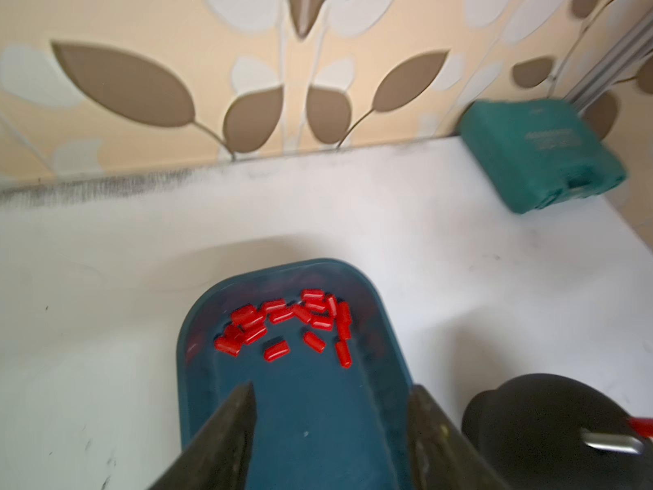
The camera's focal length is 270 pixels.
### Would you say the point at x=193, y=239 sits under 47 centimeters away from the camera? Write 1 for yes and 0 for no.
1

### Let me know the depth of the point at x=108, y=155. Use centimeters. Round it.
~32 centimeters

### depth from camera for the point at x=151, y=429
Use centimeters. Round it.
~22 centimeters

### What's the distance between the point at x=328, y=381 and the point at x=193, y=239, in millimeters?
~199 millimeters

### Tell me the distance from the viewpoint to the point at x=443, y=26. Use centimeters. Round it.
~33 centimeters

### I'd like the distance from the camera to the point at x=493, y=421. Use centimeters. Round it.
~23 centimeters

